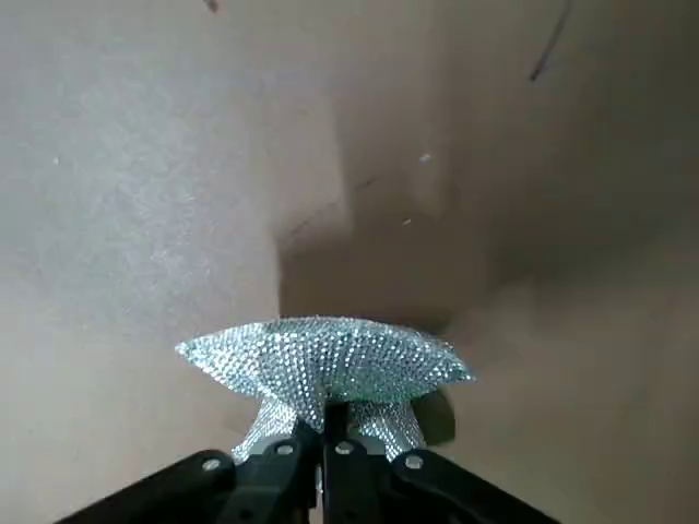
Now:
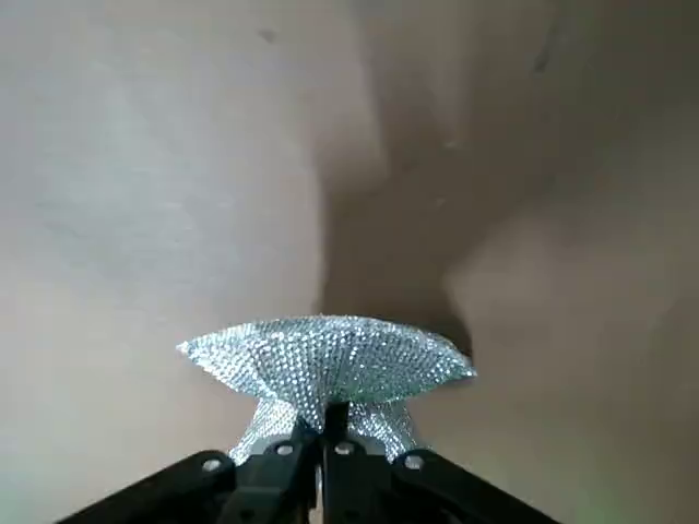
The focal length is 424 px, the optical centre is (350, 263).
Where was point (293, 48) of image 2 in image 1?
[236, 24]
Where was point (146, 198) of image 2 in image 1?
[63, 189]
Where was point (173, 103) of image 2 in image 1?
[92, 78]
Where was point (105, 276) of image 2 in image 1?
[16, 276]
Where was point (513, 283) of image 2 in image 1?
[486, 321]
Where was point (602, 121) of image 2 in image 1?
[599, 144]
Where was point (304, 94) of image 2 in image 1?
[249, 81]
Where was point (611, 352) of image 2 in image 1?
[590, 405]
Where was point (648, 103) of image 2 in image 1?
[654, 127]
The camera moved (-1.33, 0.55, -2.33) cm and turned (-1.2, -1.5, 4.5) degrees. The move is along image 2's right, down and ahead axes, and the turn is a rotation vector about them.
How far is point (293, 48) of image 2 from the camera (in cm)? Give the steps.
Match in image 1: (236, 24)
Lens distortion: small
Corrected for the turn = (236, 24) rotated by (1.2, 1.5, -4.5) degrees = (228, 23)
Disparity in x = 228 - 293 = -65 px
Pixels from centre = 228 - 350 = -122 px
Depth = (focal length * move right - pixels from centre * move ahead) / disparity = (424 * (-1.33) - (-122) * (-2.33)) / (-65) = (-563.92 - 284.26) / (-65) = -848.18 / (-65) = 13.0 cm
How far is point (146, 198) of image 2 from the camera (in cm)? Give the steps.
Match in image 1: (63, 189)
Lens distortion: small
Corrected for the turn = (63, 189) rotated by (1.2, 1.5, -4.5) degrees = (73, 203)
Disparity in x = 73 - 146 = -73 px
Pixels from centre = 73 - 350 = -277 px
Depth = (focal length * move right - pixels from centre * move ahead) / disparity = (424 * (-1.33) - (-277) * (-2.33)) / (-73) = (-563.92 - 645.41) / (-73) = -1209.33 / (-73) = 16.6 cm
